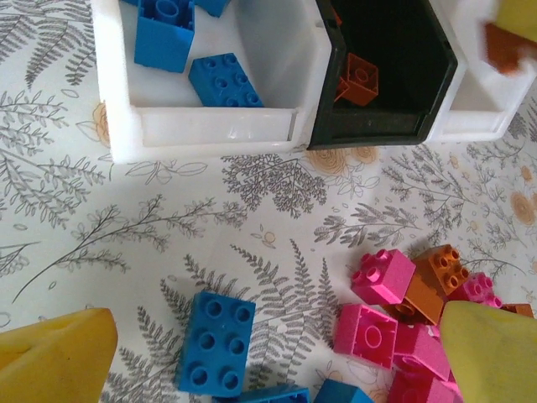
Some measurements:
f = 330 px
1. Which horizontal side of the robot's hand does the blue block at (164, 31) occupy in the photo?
left
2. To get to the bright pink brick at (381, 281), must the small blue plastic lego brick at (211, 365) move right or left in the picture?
right
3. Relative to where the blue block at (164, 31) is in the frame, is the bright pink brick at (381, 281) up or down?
down
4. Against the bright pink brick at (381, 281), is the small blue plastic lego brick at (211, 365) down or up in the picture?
down
